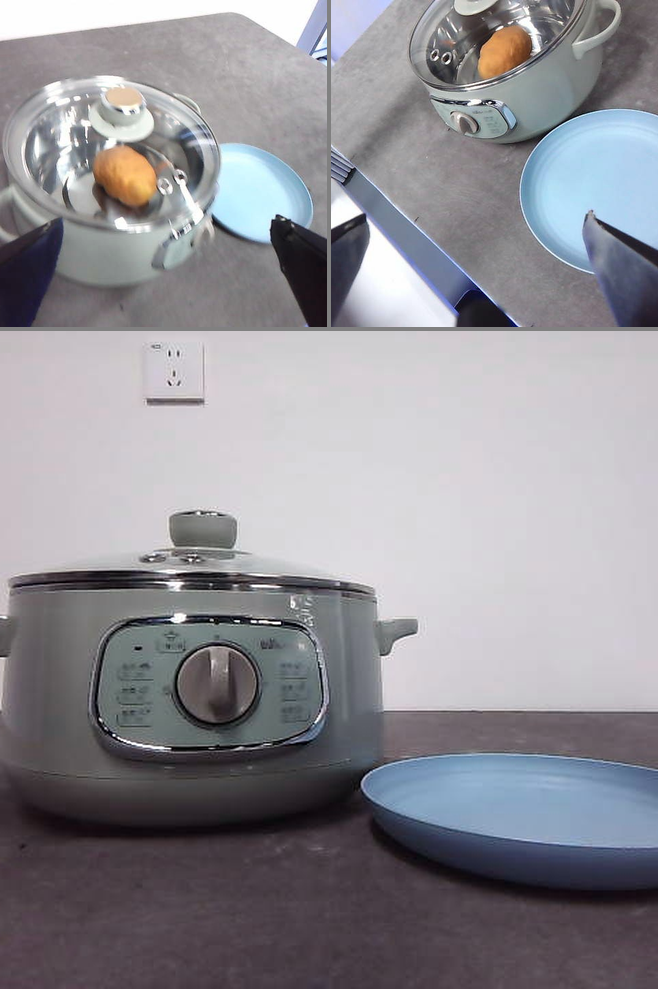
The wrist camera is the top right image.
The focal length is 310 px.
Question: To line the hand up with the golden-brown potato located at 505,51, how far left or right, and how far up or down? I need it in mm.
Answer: 37mm to the right and 62mm up

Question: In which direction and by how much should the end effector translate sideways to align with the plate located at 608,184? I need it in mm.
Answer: 155mm to the right

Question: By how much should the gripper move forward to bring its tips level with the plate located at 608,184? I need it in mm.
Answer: 213mm

